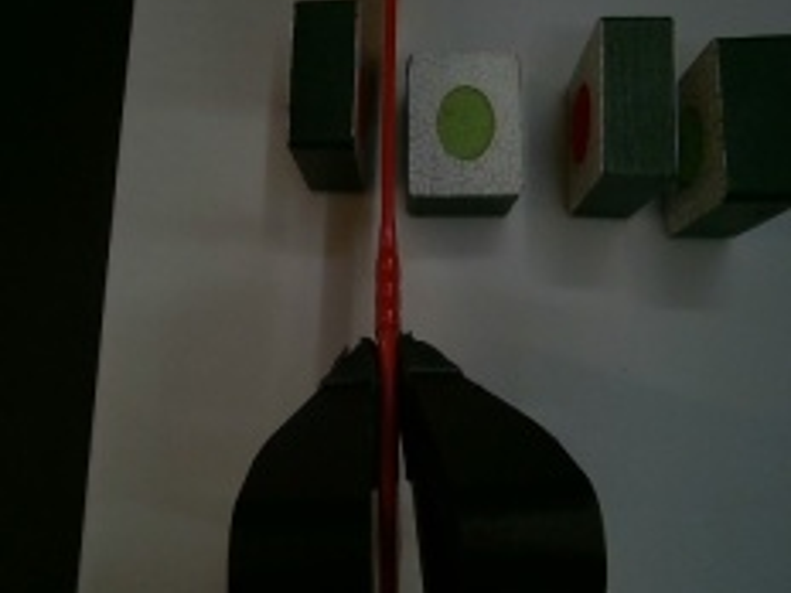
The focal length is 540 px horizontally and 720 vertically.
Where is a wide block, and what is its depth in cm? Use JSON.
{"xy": [622, 86], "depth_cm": 12.6}
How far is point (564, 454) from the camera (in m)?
0.080
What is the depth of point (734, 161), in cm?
12.3
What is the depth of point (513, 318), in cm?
15.5
